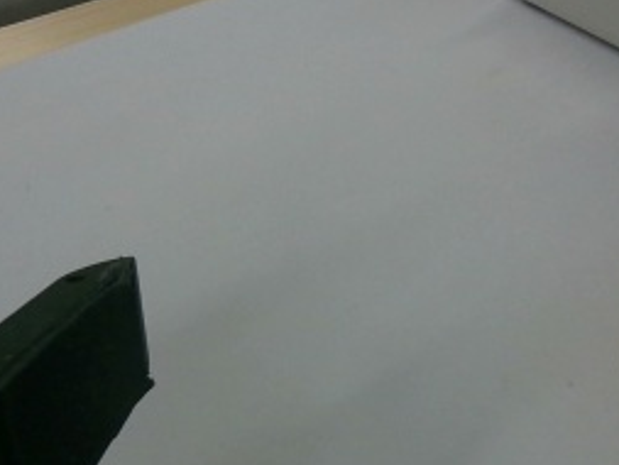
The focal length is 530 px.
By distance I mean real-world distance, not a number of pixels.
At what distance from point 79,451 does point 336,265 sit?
17.4 centimetres

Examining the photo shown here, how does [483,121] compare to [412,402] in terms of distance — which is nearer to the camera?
[412,402]

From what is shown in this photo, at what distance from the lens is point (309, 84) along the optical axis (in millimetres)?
336

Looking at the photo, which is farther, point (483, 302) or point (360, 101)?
point (360, 101)

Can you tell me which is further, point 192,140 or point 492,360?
point 192,140

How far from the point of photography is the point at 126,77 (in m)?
0.350

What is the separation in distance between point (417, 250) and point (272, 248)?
68mm

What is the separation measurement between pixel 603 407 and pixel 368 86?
0.732ft

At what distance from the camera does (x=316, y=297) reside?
0.763ft

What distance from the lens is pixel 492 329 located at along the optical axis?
8.51 inches

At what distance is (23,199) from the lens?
0.281m

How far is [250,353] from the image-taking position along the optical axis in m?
0.217

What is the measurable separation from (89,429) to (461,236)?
202mm

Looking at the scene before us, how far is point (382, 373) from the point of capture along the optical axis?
8.16 inches

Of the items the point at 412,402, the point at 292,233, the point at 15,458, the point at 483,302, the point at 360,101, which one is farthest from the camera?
the point at 360,101

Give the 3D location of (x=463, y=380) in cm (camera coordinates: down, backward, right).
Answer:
(5.8, -20.3, 6.0)

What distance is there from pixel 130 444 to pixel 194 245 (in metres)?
0.093

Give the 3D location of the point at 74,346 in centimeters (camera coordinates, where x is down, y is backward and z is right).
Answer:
(1.6, -7.5, -3.2)

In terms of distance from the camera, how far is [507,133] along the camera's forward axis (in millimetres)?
296

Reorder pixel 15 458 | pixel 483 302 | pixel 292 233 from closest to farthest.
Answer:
pixel 15 458, pixel 483 302, pixel 292 233

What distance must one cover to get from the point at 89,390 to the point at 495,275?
0.194m

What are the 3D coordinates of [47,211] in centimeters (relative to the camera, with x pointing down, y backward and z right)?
(-1.0, -27.4, -13.0)

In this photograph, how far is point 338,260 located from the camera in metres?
0.245
